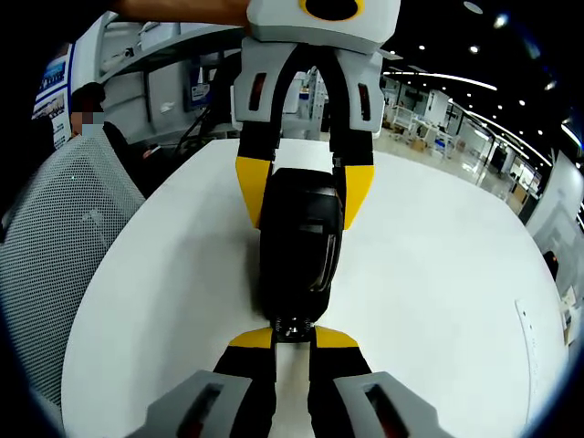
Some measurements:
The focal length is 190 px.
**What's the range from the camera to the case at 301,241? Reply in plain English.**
Looks like 98 mm.

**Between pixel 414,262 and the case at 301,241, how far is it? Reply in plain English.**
Roughly 155 mm in a straight line.

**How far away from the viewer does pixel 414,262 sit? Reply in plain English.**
182 mm.

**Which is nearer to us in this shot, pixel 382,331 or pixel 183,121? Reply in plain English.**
The nearer one is pixel 382,331.

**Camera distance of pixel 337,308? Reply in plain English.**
Its depth is about 143 mm.

